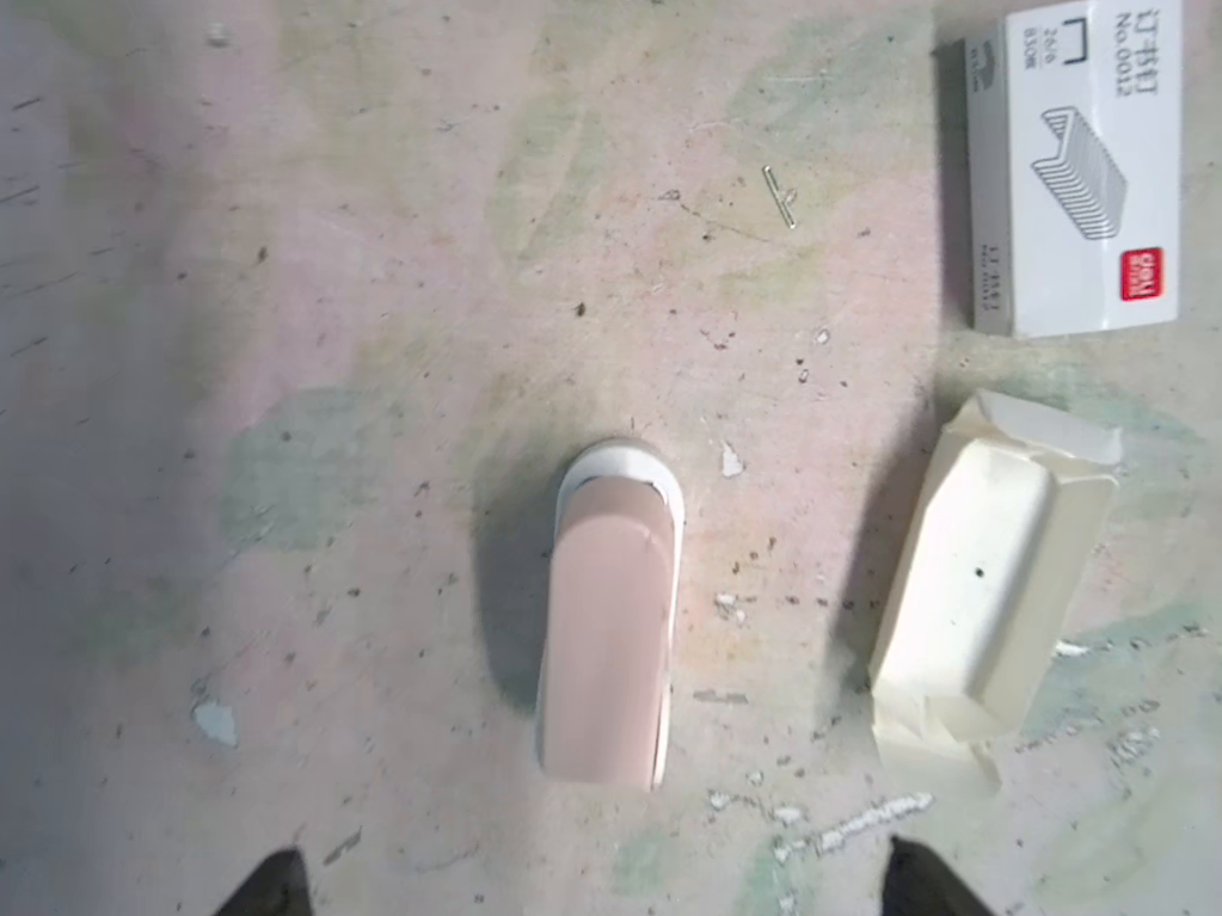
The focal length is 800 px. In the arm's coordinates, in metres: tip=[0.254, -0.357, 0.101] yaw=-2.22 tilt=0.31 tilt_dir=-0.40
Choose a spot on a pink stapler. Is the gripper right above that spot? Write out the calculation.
Pink stapler: at (608, 628)
Going straight down, the gripper lands at: (611, 642)
Gap right in the image ≈ 0.000 m
Gap up in the image ≈ 0.002 m
Image right, in the arm's axes = (cos(yaw), sin(yaw)) = (cos(-2.22), sin(-2.22)) = (-0.605, -0.797)
Image up, in the arm's axes = (-sin(yaw), cos(yaw)) = (0.797, -0.605)
Move = gap right × image right + gap up × image up = 0.000 × (-0.605, -0.797) + 0.002 × (0.797, -0.605) = (0.002, -0.001) m
Target = tip + move = (0.254, -0.357) + (0.002, -0.001) = (0.256, -0.358) m
Distance to move = √(0.002² + (-0.001)²) = 0.002 m
Lined up (within 0.02 m)? 0.002 < 0.02, so yes
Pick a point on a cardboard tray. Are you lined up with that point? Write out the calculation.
Cardboard tray: at (984, 581)
Going straight down, the gripper lands at: (611, 642)
Gap right in the image ≈ 0.077 m
Gap up in the image ≈ 0.007 m
Image right, in the arm's axes = (cos(yaw), sin(yaw)) = (cos(-2.22), sin(-2.22)) = (-0.605, -0.797)
Image up, in the arm's axes = (-sin(yaw), cos(yaw)) = (0.797, -0.605)
Move = gap right × image right + gap up × image up = 0.077 × (-0.605, -0.797) + 0.007 × (0.797, -0.605) = (-0.041, -0.066) m
Target = tip + move = (0.254, -0.357) + (-0.041, -0.066) = (0.213, -0.423) m
Distance to move = √((-0.041)² + (-0.066)²) = 0.078 m
Lined up (within 0.02 m)? 0.078 ≥ 0.02, so no
